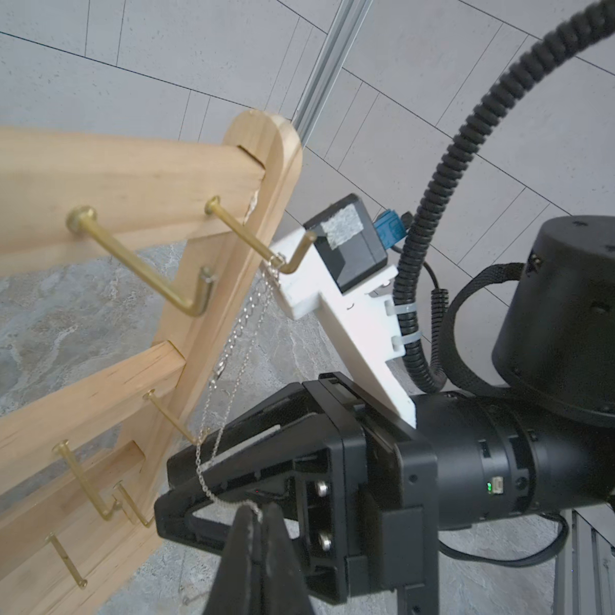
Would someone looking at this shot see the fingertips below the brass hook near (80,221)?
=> Yes
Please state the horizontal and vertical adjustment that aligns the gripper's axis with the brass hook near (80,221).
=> Left 39 mm / up 73 mm
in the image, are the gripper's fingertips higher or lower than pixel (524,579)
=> Higher
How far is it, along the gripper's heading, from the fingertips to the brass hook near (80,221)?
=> Around 12 mm
